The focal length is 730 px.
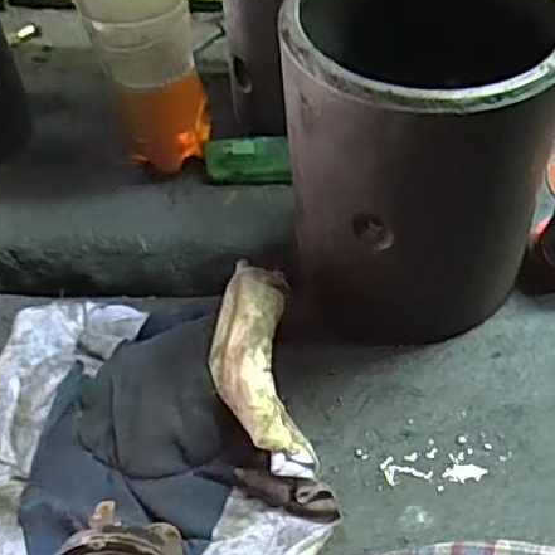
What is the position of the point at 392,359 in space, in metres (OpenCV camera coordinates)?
(0.054, 0.039, 0.338)

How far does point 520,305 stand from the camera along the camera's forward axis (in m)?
0.351

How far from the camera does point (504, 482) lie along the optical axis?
29.3 cm

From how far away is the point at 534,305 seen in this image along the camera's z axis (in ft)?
1.150

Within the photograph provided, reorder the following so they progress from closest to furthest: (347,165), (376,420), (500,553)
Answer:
(500,553)
(347,165)
(376,420)

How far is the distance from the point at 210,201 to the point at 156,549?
21.9 cm

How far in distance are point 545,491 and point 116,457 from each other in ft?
0.592

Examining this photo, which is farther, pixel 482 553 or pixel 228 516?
pixel 228 516

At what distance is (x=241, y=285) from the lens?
311 millimetres

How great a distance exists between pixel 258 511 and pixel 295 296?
117mm

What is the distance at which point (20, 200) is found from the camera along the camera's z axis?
427 millimetres

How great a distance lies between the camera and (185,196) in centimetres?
42.4

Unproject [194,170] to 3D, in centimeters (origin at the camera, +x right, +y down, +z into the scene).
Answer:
(-4.6, -5.9, 43.8)

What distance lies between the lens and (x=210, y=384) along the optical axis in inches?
12.11

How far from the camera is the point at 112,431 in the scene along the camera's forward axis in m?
0.309

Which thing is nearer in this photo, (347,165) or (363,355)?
(347,165)

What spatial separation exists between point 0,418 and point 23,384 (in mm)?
17

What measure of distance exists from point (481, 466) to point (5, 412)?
8.20 inches

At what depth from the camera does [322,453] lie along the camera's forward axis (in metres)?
0.310

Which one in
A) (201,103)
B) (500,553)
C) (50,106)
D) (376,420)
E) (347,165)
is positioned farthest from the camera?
(50,106)

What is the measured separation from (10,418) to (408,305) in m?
0.179

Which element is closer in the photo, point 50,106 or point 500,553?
point 500,553

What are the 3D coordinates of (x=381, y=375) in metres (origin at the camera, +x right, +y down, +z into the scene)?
(0.049, 0.046, 0.332)
